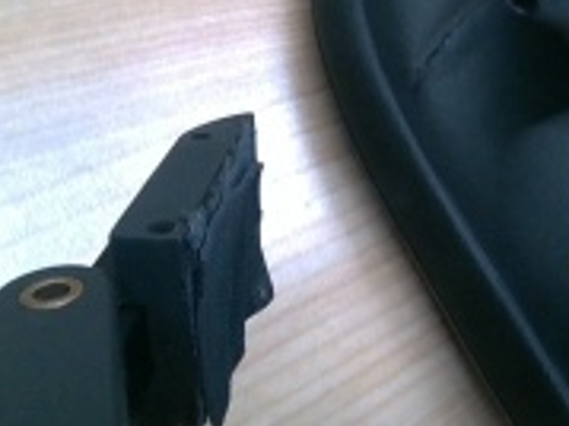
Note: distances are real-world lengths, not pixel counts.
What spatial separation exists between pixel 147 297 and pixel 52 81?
10.2cm

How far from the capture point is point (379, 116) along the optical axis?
164 mm

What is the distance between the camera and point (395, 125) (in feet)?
0.533

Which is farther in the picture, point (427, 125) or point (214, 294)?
point (427, 125)

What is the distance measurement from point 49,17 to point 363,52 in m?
0.075

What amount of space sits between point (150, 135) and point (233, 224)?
0.272 ft

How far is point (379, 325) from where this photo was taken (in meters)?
0.169

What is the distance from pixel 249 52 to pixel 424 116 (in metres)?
0.049

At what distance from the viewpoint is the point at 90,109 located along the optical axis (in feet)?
0.534

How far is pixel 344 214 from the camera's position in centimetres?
17.4

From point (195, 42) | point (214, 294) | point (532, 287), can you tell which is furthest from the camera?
point (195, 42)

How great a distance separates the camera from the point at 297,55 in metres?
0.183

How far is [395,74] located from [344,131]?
0.071ft

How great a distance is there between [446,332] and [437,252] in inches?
1.00

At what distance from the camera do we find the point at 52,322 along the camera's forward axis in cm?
6.8

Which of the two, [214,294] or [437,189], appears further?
[437,189]

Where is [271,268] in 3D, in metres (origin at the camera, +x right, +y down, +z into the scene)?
(-0.002, 0.013, 0.165)

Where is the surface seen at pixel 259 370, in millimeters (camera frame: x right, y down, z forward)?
(-5, 35, 158)

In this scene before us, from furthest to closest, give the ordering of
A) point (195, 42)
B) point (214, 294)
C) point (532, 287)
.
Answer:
point (195, 42) > point (532, 287) > point (214, 294)

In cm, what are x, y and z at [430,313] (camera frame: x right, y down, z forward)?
(3.7, 2.5, 17.4)

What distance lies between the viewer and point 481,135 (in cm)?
17.4

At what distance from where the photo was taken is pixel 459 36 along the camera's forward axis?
7.15 inches
